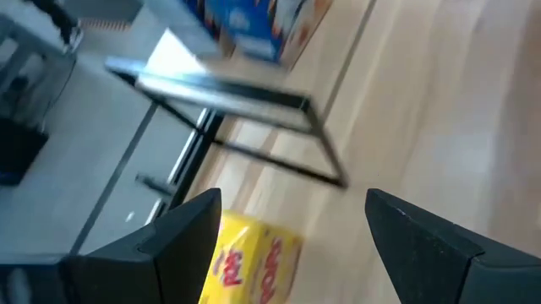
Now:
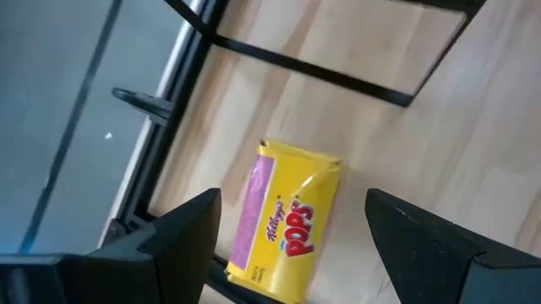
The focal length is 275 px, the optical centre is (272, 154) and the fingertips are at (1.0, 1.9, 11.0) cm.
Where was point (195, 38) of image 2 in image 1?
[199, 139]
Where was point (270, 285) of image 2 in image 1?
out of view
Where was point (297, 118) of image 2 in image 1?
[268, 198]
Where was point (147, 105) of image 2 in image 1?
[160, 187]
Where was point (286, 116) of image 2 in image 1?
[260, 199]
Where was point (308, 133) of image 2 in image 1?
[275, 212]
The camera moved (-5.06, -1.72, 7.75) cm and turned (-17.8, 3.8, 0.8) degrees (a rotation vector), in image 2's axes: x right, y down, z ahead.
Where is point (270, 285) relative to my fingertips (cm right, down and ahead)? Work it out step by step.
Same point in image 1: out of view, so can't triangulate
Depth ≈ 12.4 cm
Right of the camera = (x − centre x) × depth / focal length = (270 − 272) × 12.4 / 275 = -0.1 cm
Down from the camera = (y − centre y) × depth / focal length = (285 − 154) × 12.4 / 275 = 5.9 cm
From the fingertips = (right, down, depth) − fingertips = (-0.1, 5.9, 12.4) − (1.0, 1.9, 11.0) = (-1.1, 4.0, 1.4) cm
Between the fingers? no
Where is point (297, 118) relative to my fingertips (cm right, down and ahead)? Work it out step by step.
Same point in image 1: (268, 198)
Lens distortion: small
With the camera's turn undone = (268, 198) rotated by (17.8, -3.8, -0.8) degrees = (250, 112)
Disparity in x = 250 − 297 = -47 px
Pixels from centre = 250 − 272 = -22 px
Depth = (focal length × move right − pixels from centre × move ahead) / disparity = (275 × (-5.06) − (-22) × 7.75) / (-47) = (-1391.5 − (-170.5)) / (-47) = -1221 / (-47) = 26.0 cm
Right of the camera = (x − centre x) × depth / focal length = (297 − 272) × 26.0 / 275 = 2.4 cm
Down from the camera = (y − centre y) × depth / focal length = (118 − 154) × 26.0 / 275 = -3.4 cm
From the fingertips = (right, down, depth) − fingertips = (2.4, -3.4, 26.0) − (1.0, 1.9, 11.0) = (1.4, -5.3, 15.0) cm
Between the fingers? no
